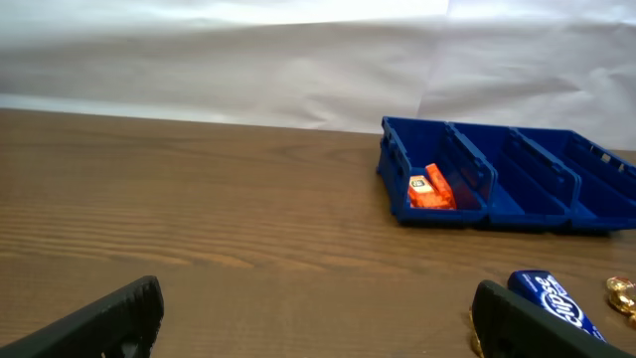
Question: What forward distance along the gripper's axis separates the fingertips from the blue pack seen at column 533, row 283?
Answer: around 16.6 cm

Question: Relative to the hand, does the blue pack seen at column 533, row 283 fall on the left or right?
Answer: right

